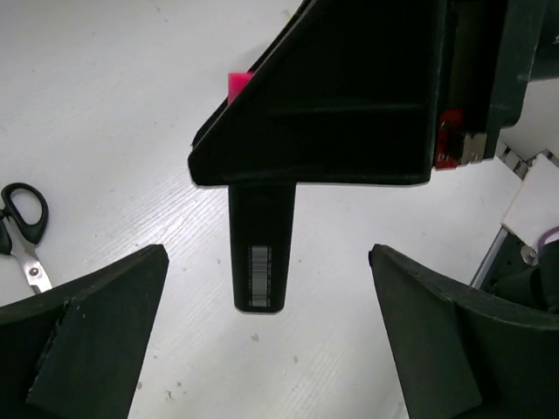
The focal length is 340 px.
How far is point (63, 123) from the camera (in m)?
0.357
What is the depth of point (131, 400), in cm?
11.7
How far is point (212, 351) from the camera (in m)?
0.317
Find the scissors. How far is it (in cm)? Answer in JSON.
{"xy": [20, 236], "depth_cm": 30.2}
